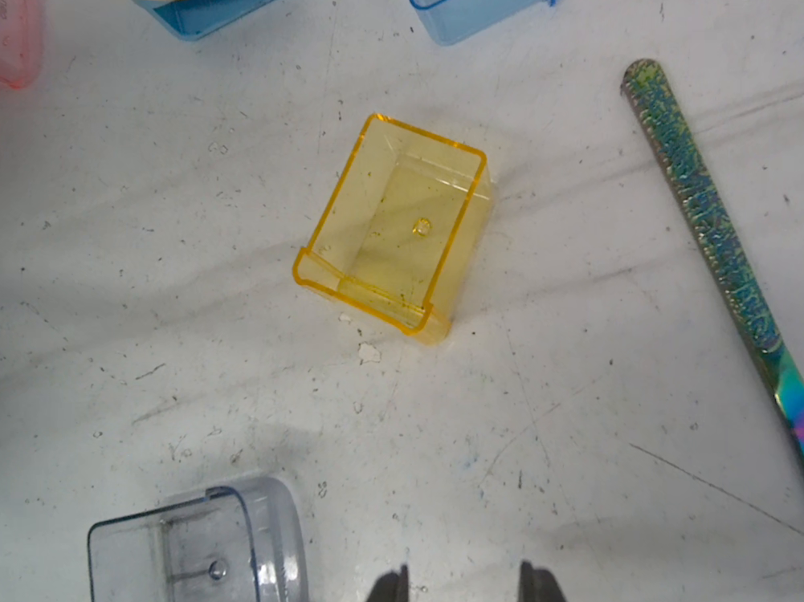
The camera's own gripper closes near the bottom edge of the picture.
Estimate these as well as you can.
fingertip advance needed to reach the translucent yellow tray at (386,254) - 127 millimetres.
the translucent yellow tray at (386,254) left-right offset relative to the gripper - Left: 31 millimetres.
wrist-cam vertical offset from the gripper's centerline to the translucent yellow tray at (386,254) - Up: 8 millimetres.
